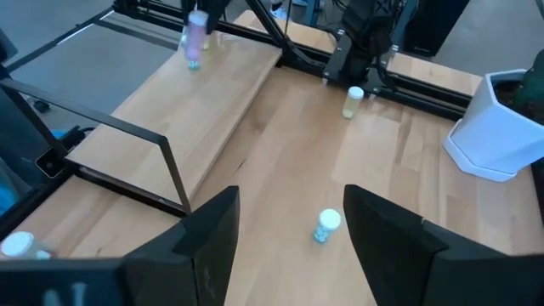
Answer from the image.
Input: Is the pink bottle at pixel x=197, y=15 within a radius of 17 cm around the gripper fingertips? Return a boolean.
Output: false
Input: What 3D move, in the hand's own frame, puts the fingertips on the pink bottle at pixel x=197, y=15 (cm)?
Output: 10.4 cm left, then 9.5 cm up, then 29.0 cm forward
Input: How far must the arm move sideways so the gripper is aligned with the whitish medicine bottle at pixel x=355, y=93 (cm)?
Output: 14.6 cm right
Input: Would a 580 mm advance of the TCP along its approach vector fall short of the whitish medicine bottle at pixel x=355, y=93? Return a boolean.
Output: false
